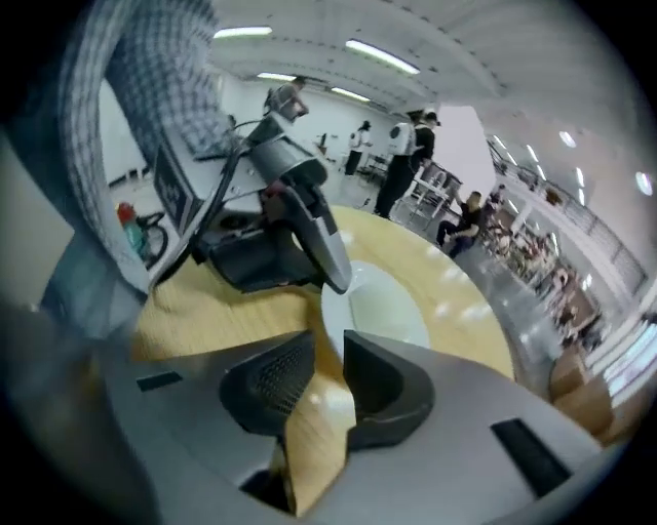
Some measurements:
Point x=454, y=157 has a depth from the camera of 9.0 ft.
Between point x=371, y=205 and point x=426, y=217, the distance is 3.6 ft.
Out of point x=458, y=337 and point x=371, y=205, the one further from the camera is point x=371, y=205.
